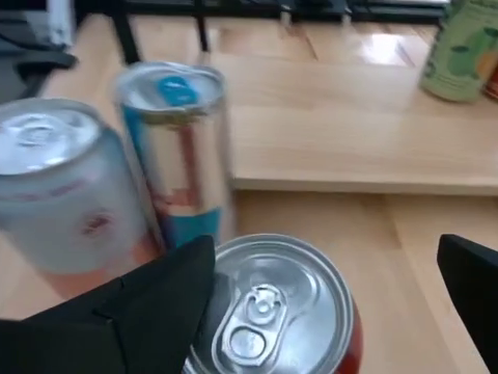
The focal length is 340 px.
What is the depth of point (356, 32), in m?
0.566
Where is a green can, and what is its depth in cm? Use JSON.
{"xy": [479, 24], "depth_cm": 29.0}
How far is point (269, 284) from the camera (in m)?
0.109
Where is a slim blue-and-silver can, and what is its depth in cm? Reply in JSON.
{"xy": [170, 94], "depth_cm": 15.6}
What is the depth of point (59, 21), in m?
0.441
